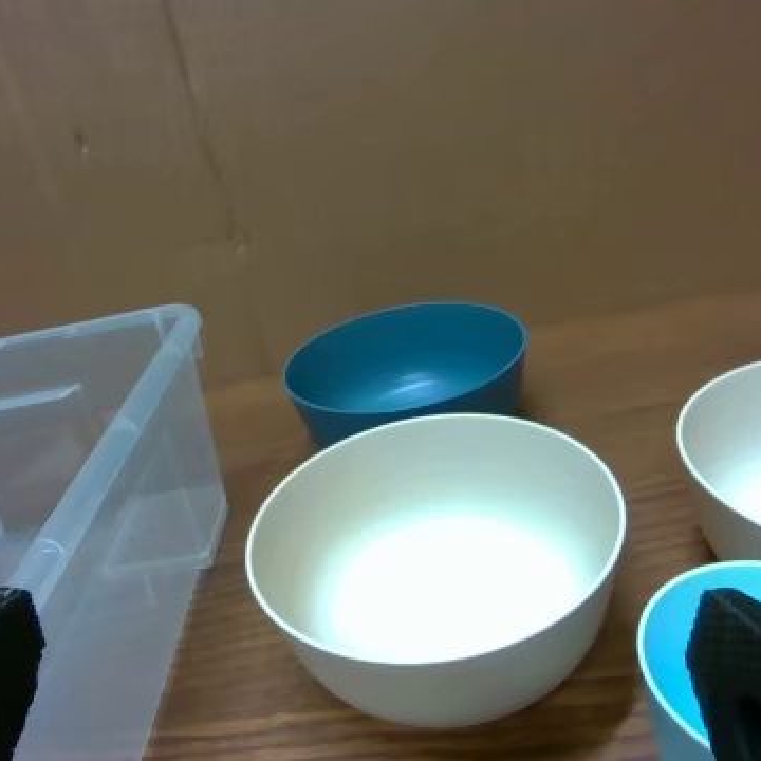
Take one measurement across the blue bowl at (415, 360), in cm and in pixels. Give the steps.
True span ≈ 16.9 cm
Edge pixels: (287, 388), (525, 348)
Apparent span = √((525 - 287)² + (388 - 348)²) = 241 px
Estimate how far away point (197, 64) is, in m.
0.533
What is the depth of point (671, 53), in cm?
52.2
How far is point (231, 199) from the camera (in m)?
0.578
